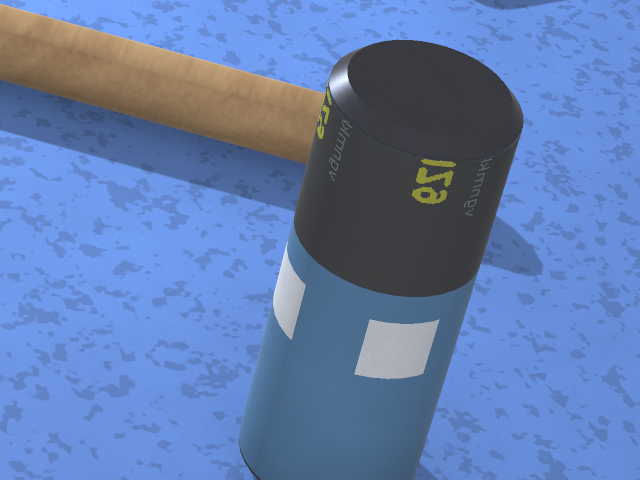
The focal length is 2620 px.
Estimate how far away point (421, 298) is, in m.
0.703
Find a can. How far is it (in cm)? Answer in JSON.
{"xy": [379, 263], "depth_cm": 69.5}
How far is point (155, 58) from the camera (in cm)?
87.9
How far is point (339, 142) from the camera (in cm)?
68.6
